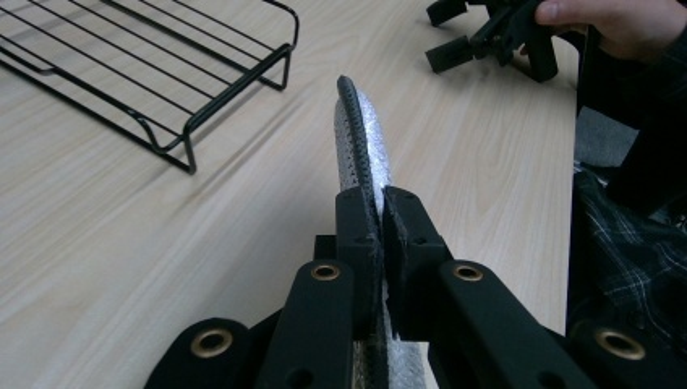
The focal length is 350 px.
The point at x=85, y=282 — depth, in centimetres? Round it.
17 cm
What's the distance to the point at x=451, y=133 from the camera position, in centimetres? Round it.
30 cm
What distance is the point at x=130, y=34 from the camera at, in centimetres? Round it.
29 cm
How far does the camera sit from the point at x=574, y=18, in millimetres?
308 mm
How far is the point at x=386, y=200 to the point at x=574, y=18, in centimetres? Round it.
32 cm
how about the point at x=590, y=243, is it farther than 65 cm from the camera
nope
